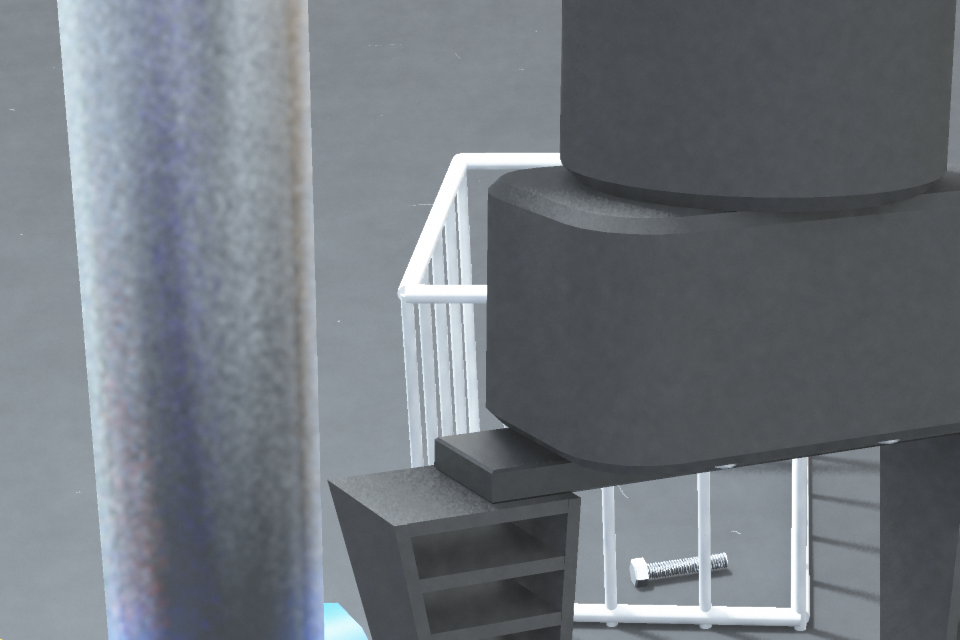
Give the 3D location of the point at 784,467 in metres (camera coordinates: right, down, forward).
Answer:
(0.167, 0.081, 1.304)

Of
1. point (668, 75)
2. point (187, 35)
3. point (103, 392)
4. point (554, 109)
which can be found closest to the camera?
point (668, 75)

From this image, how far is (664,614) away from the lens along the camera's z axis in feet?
3.76

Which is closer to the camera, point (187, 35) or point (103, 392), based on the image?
point (187, 35)

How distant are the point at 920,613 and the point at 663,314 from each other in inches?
4.19

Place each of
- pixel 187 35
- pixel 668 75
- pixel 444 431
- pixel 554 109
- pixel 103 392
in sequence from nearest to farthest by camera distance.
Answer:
pixel 668 75 < pixel 187 35 < pixel 103 392 < pixel 444 431 < pixel 554 109

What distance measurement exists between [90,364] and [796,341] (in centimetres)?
30.2

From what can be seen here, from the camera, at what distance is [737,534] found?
1.23 metres

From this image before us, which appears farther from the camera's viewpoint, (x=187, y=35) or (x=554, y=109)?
(x=554, y=109)

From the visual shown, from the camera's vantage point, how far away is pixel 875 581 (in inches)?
46.52

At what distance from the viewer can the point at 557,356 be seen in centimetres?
39.7

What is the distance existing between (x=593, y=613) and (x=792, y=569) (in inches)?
4.20

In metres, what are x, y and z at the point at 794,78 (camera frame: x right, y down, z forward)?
(0.051, -0.039, 0.382)

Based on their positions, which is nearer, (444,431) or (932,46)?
(932,46)

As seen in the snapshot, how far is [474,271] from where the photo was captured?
160.0 centimetres

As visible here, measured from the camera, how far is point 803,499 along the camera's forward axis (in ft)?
3.65

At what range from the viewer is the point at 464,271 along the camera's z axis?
4.253 ft

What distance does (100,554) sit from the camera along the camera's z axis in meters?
1.25

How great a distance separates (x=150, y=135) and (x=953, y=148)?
1.27 m

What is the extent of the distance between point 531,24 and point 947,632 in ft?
5.74

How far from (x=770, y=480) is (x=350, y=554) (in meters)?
0.90

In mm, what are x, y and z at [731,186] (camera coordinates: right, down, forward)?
(41, -22, 386)

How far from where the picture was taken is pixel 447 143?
1858mm
